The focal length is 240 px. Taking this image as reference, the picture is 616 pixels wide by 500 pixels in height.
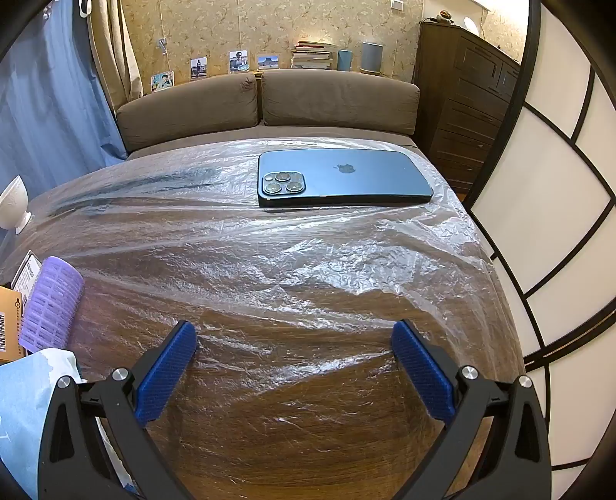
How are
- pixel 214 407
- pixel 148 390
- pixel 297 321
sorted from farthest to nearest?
pixel 297 321 → pixel 214 407 → pixel 148 390

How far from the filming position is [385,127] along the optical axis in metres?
1.335

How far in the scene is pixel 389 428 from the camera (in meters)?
0.093

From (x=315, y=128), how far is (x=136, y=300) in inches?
57.44

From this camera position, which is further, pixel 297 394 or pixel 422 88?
pixel 422 88

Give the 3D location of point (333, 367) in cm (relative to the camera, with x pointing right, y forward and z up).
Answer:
(1.9, 11.4, -5.7)

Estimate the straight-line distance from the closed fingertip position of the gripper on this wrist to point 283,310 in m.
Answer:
0.012

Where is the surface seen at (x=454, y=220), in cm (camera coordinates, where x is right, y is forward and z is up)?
(14.2, 17.7, 3.5)

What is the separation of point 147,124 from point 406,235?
1.699 meters

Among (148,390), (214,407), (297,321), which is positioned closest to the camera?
(148,390)

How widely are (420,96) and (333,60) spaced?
27.69 inches

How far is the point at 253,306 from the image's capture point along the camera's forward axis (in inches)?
5.29

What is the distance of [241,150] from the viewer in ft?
0.770

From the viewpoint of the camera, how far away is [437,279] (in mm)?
144

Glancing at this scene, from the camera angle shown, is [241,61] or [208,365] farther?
[241,61]

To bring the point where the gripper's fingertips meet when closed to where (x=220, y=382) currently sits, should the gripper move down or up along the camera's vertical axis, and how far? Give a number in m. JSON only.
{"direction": "down", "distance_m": 0.029}

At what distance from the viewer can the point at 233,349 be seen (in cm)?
11.9

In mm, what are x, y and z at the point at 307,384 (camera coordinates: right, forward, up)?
(5, 109, -64)

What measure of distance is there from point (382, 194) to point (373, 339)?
121mm

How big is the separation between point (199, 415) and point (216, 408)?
0.43 inches

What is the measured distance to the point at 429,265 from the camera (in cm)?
15.1

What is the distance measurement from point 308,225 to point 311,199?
2.4cm

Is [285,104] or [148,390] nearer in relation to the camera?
[148,390]

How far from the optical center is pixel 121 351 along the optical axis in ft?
0.367

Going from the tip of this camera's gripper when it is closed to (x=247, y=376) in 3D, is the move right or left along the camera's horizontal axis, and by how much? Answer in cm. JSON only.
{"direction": "left", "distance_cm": 2.7}

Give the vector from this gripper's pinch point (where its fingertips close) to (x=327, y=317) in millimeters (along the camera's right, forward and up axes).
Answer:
(16, 1, 3)

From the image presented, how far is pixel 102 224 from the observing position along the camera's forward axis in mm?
176
